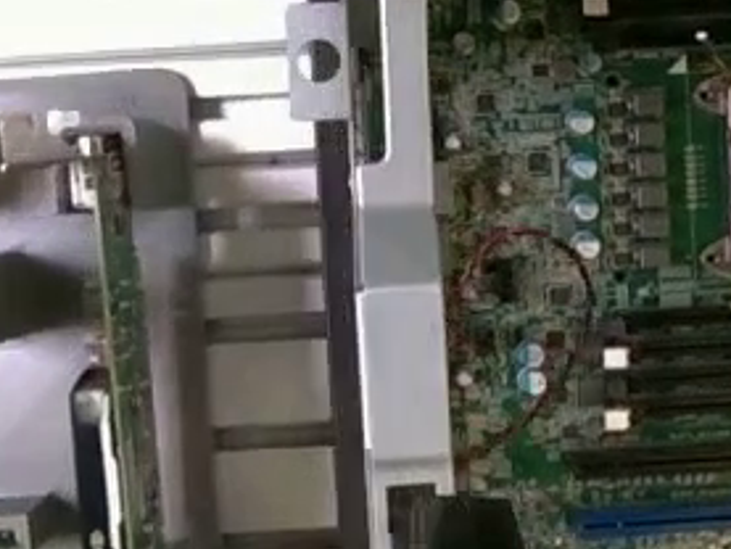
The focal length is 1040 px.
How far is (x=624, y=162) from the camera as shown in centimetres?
34.8

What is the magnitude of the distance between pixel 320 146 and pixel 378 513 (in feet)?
0.57

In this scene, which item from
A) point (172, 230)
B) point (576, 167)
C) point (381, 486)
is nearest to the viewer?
point (381, 486)

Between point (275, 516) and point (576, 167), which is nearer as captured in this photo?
point (576, 167)

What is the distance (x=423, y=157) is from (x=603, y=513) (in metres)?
0.19

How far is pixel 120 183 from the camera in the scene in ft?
1.03

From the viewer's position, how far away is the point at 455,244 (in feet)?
1.15

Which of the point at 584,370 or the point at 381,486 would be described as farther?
the point at 584,370

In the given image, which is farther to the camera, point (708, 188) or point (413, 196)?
point (708, 188)

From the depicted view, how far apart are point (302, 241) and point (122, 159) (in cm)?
8.0

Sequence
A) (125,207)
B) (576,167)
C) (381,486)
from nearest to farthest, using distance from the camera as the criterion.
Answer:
(381,486)
(125,207)
(576,167)

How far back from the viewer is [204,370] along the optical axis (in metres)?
0.38

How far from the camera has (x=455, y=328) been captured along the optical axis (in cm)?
35.1

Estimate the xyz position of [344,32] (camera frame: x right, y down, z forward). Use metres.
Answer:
(-0.004, -0.050, 0.215)

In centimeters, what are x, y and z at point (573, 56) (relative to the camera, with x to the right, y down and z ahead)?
(7.0, -7.3, 34.6)

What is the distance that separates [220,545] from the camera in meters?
0.38

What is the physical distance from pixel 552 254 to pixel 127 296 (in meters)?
0.14

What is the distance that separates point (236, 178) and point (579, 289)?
127 millimetres

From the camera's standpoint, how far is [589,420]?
0.36 meters

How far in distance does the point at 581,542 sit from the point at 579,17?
179mm

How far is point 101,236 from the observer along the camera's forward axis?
289 millimetres

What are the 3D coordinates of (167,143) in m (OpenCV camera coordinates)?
(-0.069, -0.046, 0.366)

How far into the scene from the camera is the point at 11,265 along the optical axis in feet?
1.21
